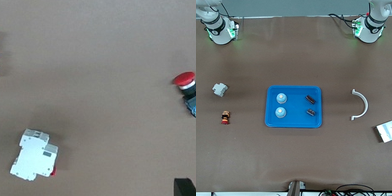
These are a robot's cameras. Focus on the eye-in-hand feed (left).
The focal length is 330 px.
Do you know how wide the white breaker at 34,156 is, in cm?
I'd estimate 6.3 cm.
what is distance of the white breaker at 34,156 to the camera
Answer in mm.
It's roughly 558 mm from the lens.
